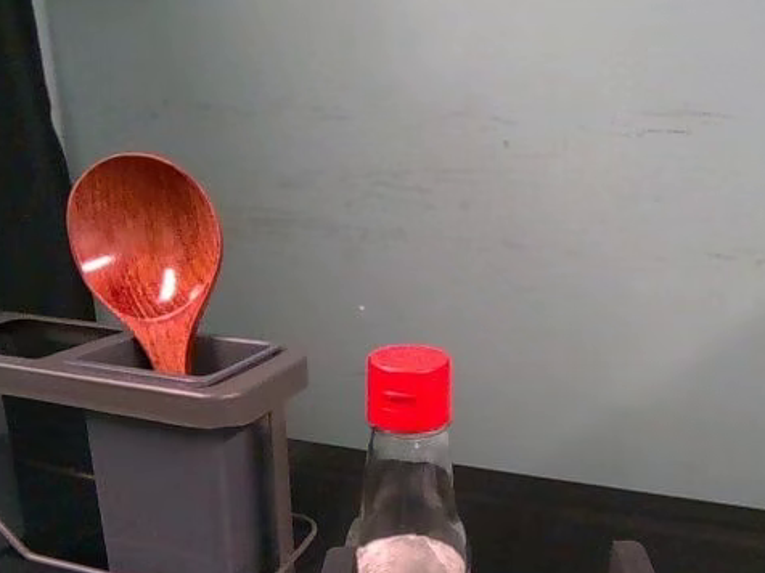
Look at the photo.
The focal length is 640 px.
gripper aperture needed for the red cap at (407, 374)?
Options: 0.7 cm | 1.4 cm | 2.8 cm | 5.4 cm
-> 2.8 cm
